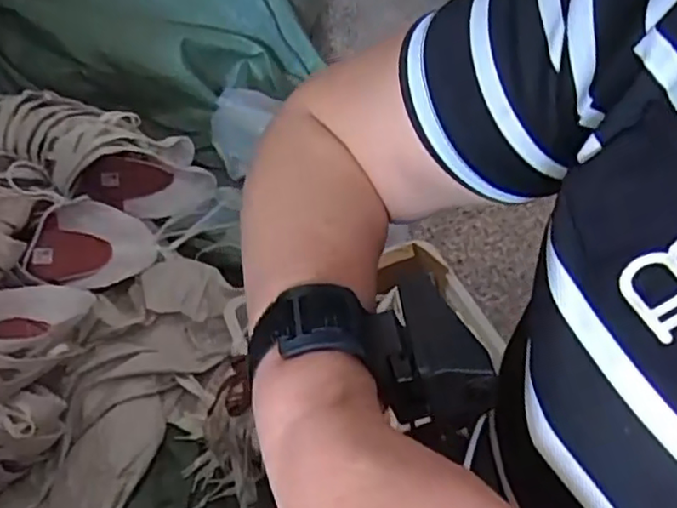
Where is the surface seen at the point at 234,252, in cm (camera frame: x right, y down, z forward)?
(-15.3, -0.3, 97.2)

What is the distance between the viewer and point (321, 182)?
0.327 m

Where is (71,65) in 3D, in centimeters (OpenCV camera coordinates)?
(-46.7, -32.9, 115.7)

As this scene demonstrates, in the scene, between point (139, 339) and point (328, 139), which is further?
point (139, 339)

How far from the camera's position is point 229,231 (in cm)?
103.5

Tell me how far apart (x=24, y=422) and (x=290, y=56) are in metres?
0.833

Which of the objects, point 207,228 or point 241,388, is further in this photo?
point 207,228

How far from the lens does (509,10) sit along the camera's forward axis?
27.1 centimetres

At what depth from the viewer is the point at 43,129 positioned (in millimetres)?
1058

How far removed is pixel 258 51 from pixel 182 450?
2.369 feet

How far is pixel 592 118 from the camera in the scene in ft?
0.794

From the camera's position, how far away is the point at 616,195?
223 mm

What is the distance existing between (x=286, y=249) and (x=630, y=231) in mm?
136

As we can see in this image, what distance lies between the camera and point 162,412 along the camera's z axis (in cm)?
86.4

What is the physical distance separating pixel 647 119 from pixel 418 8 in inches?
62.46

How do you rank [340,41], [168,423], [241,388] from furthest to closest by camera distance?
[340,41] > [168,423] > [241,388]

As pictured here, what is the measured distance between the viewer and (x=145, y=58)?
116.2 centimetres

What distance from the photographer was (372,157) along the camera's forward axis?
1.075ft

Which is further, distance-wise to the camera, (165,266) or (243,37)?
(243,37)

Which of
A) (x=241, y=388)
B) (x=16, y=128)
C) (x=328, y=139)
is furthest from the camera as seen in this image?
(x=16, y=128)

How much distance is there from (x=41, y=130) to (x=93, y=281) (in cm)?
28.5

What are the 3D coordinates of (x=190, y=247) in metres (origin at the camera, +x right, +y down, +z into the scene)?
(-0.226, -0.010, 1.009)

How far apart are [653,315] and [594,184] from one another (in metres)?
0.048
